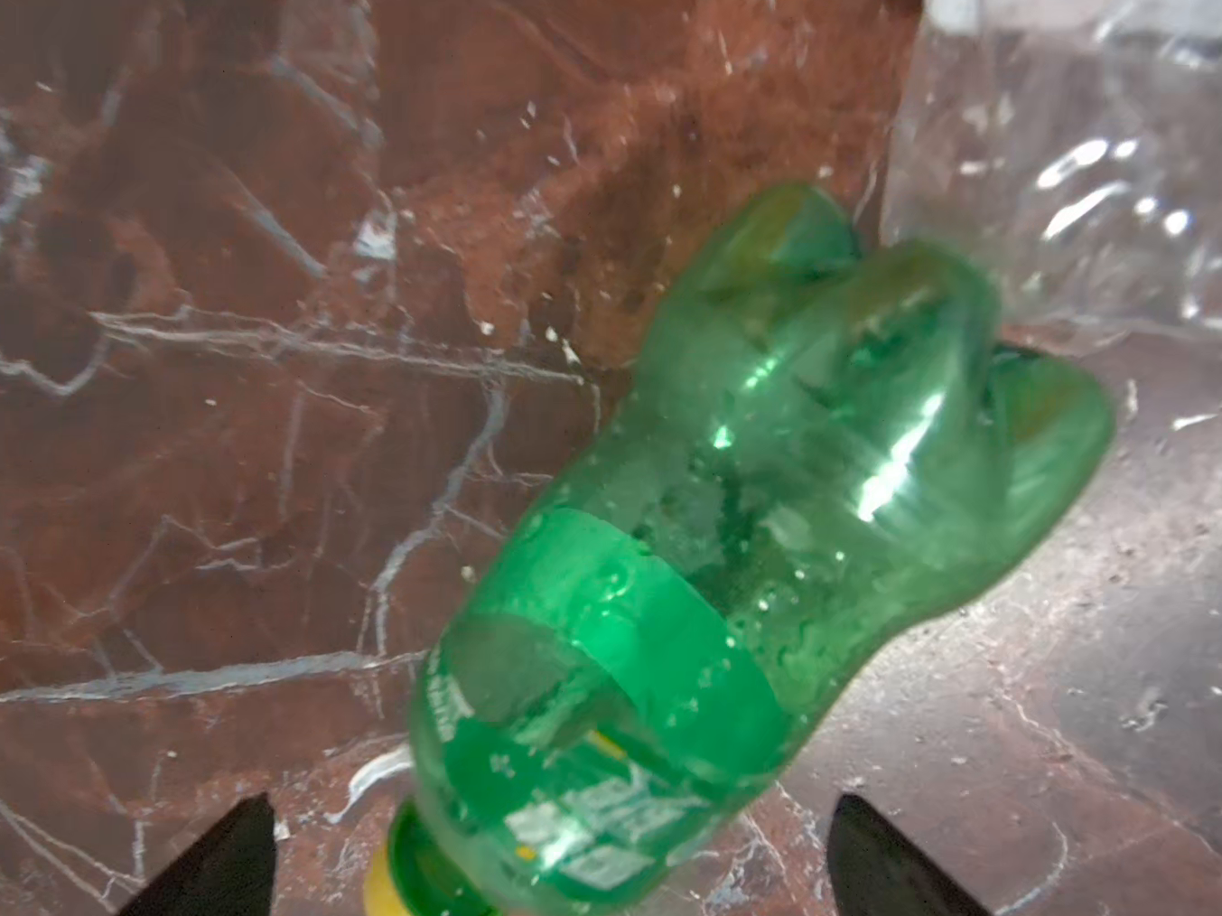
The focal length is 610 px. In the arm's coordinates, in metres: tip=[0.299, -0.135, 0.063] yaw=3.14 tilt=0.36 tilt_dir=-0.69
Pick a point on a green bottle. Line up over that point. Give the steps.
Green bottle: at (719, 559)
Going straight down, the gripper lands at: (545, 840)
Error right in the picture ≈ 0.023 m
Error up in the picture ≈ 0.044 m
Picture right, in the arm's axes = (cos(yaw), sin(yaw)) = (cos(3.14), sin(3.14)) = (-1.000, 0.002)
Picture up, in the arm's axes = (-sin(yaw), cos(yaw)) = (-0.002, -1.000)
Move = error right · picture right + error up · picture up = 0.023 · (-1.000, 0.002) + 0.044 · (-0.002, -1.000) = (-0.023, -0.044) m
Target = tip + move = (0.299, -0.135) + (-0.023, -0.044) = (0.276, -0.179) m
Distance to move = √((-0.023)² + (-0.044)²) = 0.050 m
Lined up to begin with (within 0.02 m)? 0.050 ≥ 0.02, so no
